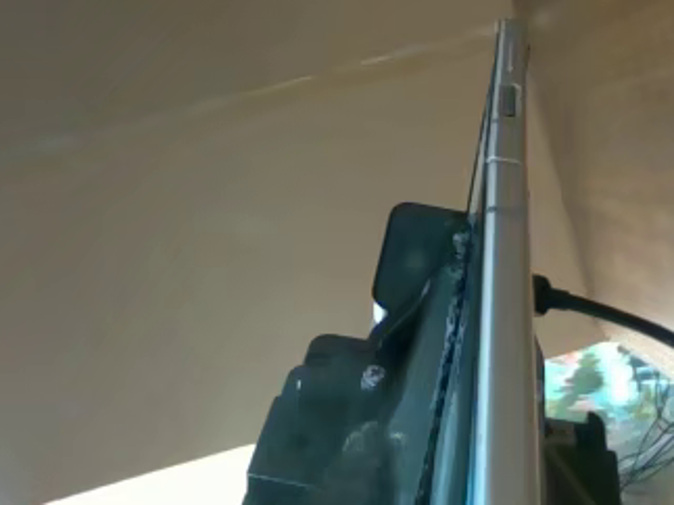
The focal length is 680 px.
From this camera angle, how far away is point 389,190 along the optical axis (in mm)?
810

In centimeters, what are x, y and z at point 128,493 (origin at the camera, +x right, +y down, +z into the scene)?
(-25.4, 30.1, 92.9)

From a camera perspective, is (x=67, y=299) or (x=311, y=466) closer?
(x=311, y=466)

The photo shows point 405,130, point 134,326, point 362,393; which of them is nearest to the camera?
point 362,393

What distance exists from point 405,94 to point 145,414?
49.3cm

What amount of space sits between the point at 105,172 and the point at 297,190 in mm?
220

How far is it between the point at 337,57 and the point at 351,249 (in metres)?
0.227

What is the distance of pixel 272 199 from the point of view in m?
0.822

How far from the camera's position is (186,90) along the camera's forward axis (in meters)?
0.813

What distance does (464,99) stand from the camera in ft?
2.589

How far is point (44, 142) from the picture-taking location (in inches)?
32.92

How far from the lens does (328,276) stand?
829mm

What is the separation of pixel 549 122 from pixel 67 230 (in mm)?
575

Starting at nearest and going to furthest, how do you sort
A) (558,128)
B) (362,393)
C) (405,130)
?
(362,393)
(558,128)
(405,130)

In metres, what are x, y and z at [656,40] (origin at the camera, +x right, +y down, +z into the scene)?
(0.225, -0.150, 0.440)

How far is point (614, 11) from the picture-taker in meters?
0.496

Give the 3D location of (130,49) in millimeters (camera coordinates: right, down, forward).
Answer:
(-231, -234, 811)

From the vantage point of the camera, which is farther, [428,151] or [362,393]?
[428,151]

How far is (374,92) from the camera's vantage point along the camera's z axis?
31.32 inches

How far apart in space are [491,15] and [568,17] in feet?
0.625

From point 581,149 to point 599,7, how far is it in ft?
0.604

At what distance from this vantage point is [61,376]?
0.878 meters

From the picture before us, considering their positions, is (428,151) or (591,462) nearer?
(591,462)
